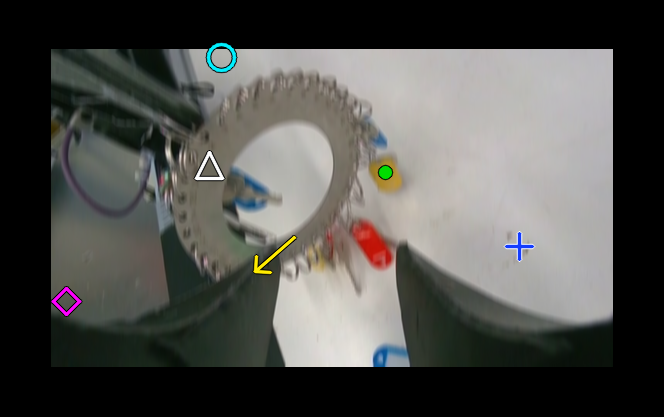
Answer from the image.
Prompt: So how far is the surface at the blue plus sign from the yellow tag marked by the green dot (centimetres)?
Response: 12.7 cm.

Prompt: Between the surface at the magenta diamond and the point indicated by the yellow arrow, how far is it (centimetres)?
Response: 56.6 cm.

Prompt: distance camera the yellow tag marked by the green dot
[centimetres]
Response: 30.6 cm.

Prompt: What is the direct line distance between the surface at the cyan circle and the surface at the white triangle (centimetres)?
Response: 45.9 cm.

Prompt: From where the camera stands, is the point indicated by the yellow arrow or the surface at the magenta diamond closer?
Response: The point indicated by the yellow arrow.

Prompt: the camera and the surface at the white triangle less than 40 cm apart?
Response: Yes.

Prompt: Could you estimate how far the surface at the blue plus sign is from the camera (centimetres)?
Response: 26.1 cm.

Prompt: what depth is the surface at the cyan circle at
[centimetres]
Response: 55.6 cm.

